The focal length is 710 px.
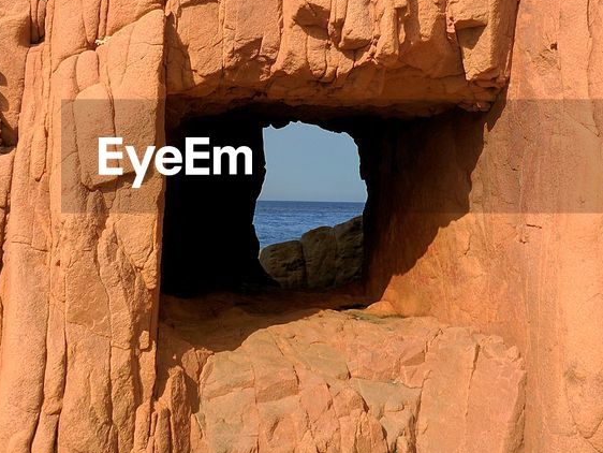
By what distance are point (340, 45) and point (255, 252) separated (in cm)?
659

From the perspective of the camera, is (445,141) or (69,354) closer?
(69,354)

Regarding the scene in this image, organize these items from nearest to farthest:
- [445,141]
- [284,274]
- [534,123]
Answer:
1. [534,123]
2. [445,141]
3. [284,274]

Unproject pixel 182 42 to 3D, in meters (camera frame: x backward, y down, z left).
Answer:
(-5.95, -1.59, 1.02)

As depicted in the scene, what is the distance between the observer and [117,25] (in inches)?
223

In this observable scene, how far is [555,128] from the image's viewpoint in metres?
6.39

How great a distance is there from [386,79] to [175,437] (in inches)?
146

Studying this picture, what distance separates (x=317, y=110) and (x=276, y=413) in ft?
13.7

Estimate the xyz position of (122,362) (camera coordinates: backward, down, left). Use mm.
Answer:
(-5694, 1054, 1418)

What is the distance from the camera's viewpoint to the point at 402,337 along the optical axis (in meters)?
7.09

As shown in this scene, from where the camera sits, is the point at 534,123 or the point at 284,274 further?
the point at 284,274

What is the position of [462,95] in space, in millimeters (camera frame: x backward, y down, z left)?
(-6955, -1300, -1569)

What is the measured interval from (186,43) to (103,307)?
2.30 metres

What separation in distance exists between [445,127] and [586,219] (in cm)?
215

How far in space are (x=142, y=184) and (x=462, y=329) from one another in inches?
134

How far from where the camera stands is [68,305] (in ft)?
18.2

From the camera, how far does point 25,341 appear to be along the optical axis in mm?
5491

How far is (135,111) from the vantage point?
18.2 ft

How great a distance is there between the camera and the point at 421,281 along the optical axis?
805 cm

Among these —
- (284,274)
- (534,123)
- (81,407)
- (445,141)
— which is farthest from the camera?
(284,274)

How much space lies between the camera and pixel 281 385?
6457 mm

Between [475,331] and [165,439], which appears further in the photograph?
[475,331]

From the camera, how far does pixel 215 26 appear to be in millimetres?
5997
